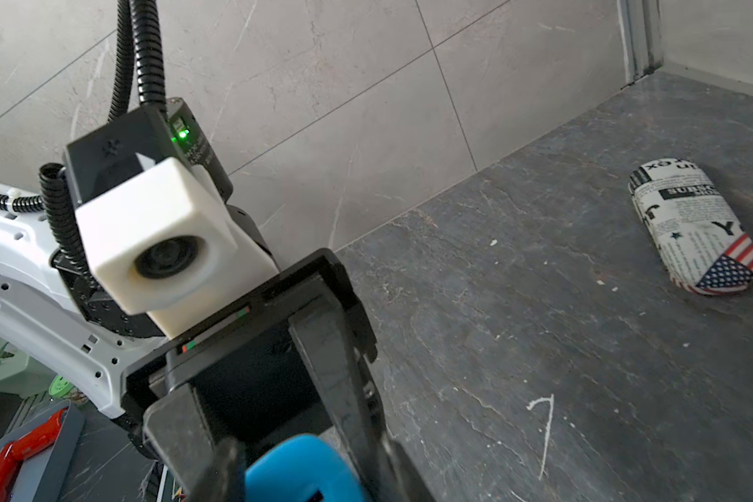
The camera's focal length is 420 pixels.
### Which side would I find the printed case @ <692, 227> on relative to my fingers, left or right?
right

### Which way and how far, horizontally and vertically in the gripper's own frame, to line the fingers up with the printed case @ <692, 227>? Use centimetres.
33.0 centimetres right, 8.3 centimetres down

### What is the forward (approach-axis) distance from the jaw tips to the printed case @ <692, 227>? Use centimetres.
26.8 centimetres

